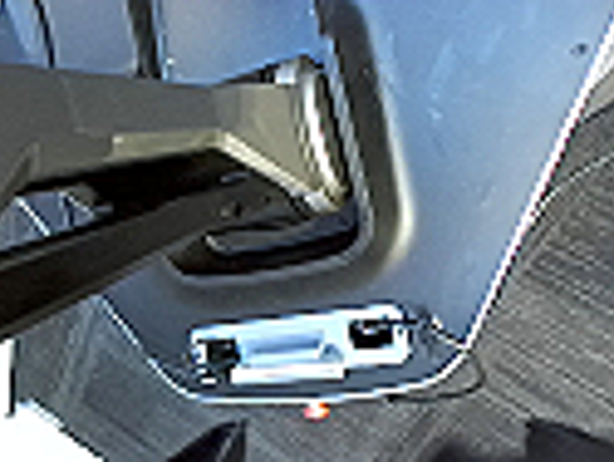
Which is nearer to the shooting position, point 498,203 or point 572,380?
point 498,203

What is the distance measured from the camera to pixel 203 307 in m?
0.445

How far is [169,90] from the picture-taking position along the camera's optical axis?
7.69 inches

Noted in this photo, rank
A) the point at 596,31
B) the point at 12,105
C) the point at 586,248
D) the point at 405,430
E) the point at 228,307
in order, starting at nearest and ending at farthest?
the point at 12,105, the point at 596,31, the point at 228,307, the point at 586,248, the point at 405,430

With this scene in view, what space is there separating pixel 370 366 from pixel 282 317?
0.096m

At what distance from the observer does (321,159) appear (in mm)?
320

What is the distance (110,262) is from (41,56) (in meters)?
0.426

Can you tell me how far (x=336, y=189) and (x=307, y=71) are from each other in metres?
0.091

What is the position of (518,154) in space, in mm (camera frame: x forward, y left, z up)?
(341, -169, 61)

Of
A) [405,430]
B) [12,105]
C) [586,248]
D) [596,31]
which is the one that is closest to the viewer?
[12,105]

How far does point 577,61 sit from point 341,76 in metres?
0.179

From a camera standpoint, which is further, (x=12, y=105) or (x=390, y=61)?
(x=390, y=61)

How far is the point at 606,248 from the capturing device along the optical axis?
1.852 ft

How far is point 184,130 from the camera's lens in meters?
0.202

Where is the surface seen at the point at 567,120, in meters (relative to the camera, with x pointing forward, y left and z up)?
(0.326, -0.200, 0.085)

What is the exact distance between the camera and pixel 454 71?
1.137ft

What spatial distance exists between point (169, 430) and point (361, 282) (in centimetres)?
73.3

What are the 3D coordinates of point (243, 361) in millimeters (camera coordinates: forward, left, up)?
(429, 64, -131)

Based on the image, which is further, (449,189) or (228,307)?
(228,307)

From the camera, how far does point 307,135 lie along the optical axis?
308 millimetres

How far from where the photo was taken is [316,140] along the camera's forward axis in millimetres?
312

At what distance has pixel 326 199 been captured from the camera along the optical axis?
33.4 cm

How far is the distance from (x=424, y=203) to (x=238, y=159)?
0.182 m
